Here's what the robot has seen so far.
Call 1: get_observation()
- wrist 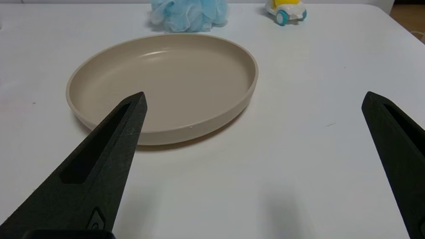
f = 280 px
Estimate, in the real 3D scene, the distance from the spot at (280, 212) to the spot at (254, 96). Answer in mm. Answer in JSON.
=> {"value_mm": 156}
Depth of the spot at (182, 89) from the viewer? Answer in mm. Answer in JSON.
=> {"value_mm": 339}
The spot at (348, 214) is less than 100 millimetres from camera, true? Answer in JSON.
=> {"value": false}
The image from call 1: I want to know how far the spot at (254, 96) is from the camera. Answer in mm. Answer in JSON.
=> {"value_mm": 331}
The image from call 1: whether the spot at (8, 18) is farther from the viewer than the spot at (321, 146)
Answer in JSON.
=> {"value": true}
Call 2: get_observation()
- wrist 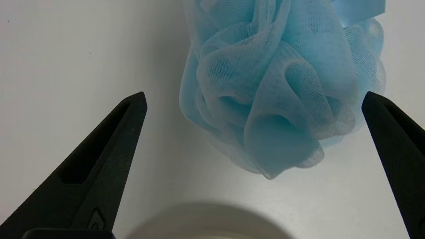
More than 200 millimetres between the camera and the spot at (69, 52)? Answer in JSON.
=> {"value": true}
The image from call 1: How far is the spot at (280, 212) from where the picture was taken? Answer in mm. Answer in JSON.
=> {"value_mm": 211}
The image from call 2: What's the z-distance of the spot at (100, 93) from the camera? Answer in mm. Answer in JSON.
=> {"value_mm": 268}
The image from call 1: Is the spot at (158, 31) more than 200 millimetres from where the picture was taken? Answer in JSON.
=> {"value": true}
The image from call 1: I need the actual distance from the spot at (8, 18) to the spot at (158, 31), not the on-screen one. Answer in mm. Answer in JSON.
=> {"value_mm": 324}
